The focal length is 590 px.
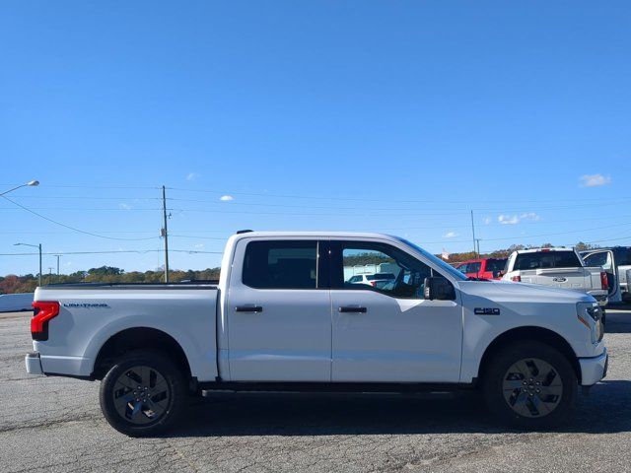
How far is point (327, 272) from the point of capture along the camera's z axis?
5.90m

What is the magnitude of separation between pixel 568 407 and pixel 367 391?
1.93 metres

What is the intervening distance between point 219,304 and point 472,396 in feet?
11.1

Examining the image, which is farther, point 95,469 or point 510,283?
point 510,283

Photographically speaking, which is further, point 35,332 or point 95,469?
point 35,332

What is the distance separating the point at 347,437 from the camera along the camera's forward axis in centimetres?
561

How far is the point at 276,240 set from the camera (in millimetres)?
6039

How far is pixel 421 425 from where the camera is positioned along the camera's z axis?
19.6 ft

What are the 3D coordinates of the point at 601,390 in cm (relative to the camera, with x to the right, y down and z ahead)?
(359, 194, 734)

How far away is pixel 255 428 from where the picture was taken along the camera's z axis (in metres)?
6.00

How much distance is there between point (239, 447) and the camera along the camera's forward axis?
5363mm

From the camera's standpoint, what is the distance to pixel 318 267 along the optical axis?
592 centimetres

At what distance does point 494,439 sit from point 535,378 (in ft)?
2.38

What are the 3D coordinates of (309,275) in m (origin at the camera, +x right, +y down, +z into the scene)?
(-0.06, 0.39, 5.91)

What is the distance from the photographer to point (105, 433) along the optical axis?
5.91 metres

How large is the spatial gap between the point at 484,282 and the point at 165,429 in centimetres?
352

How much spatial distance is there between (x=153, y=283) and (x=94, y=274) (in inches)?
1974

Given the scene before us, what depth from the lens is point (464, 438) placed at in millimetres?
5516

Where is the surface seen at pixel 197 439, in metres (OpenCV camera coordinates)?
(-1.13, 1.96, 5.62)

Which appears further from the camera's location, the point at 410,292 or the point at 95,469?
the point at 410,292

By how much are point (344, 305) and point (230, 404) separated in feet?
7.65
